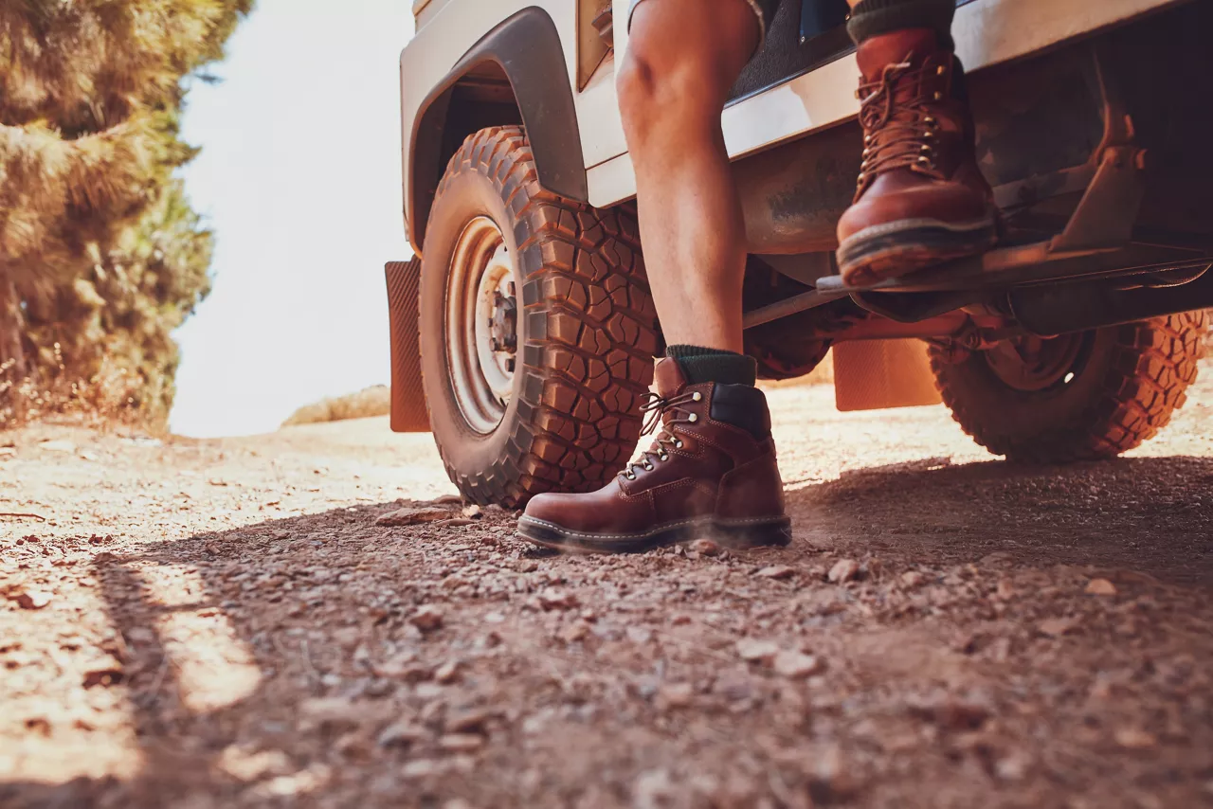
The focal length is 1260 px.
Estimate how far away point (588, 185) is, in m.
1.879
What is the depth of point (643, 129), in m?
1.551
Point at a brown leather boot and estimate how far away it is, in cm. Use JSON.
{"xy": [678, 480], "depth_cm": 150.7}
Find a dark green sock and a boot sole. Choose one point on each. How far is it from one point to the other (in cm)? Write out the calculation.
Dark green sock: pixel (714, 366), depth ≈ 152.0 cm
Boot sole: pixel (659, 535), depth ≈ 151.3 cm
Difference across the image ≈ 21.4 cm
Depth difference = 152.0 − 151.3 = 0.7 cm
Distance = √(difference across the image² + depth difference²) = √(21.4² + 0.7²) = 21.4 cm
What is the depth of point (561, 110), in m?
1.898
